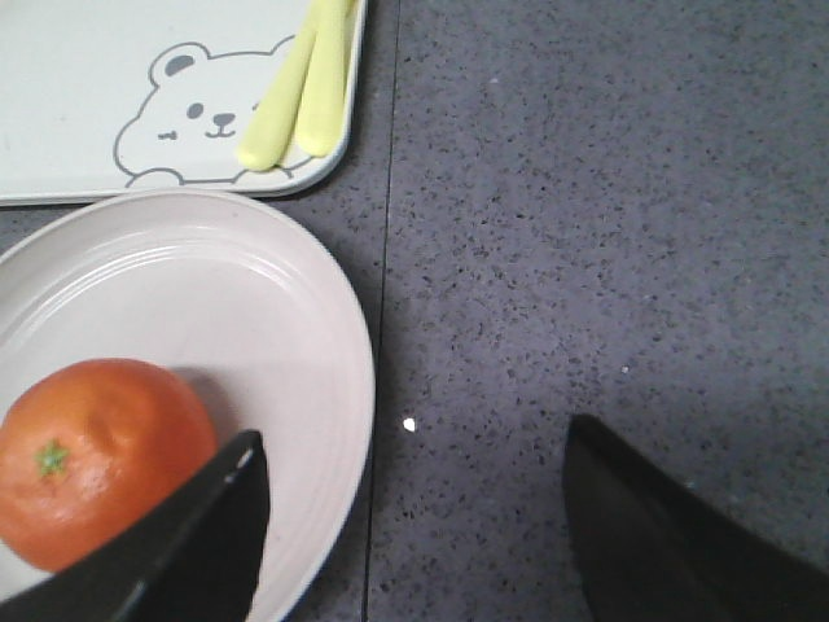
> In the eye-in-hand camera, how far vertically is the cutting board seen at (x=127, y=96) from the gripper's approach line? Answer in a sentence.
According to the wrist camera, the cutting board seen at (x=127, y=96) sits relative to the claw's center line at 50 mm up.
> With respect to the TCP, which is closer, the orange seen at (x=108, y=434) or the plate seen at (x=202, y=284)? Answer in a sentence.
Given the orange seen at (x=108, y=434) and the plate seen at (x=202, y=284), the closer one to the gripper is the orange.
> Along the approach axis only, how far from the fingertips to the cutting board seen at (x=127, y=96)? Answer in a sentence.
Moving straight along its axis, the tool tip reaches the level of the cutting board seen at (x=127, y=96) after 264 mm.
> so is the cutting board seen at (x=127, y=96) left of the tool tip or what
Yes.
